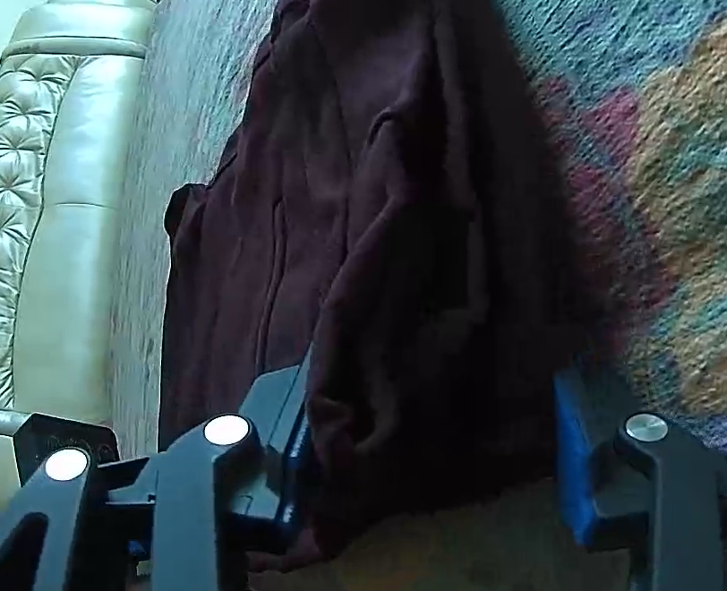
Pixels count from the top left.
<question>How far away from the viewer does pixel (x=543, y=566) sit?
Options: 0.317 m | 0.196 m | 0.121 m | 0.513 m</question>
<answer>0.121 m</answer>
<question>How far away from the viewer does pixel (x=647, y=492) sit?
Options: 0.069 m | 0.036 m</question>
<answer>0.069 m</answer>
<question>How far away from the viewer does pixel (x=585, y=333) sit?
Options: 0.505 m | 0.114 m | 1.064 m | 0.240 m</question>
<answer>0.114 m</answer>
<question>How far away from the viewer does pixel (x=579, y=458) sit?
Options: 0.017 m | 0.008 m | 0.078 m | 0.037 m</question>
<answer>0.078 m</answer>
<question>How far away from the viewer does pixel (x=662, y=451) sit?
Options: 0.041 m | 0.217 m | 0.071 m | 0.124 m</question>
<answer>0.071 m</answer>
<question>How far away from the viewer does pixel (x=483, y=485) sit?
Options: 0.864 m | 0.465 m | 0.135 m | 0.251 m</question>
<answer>0.135 m</answer>
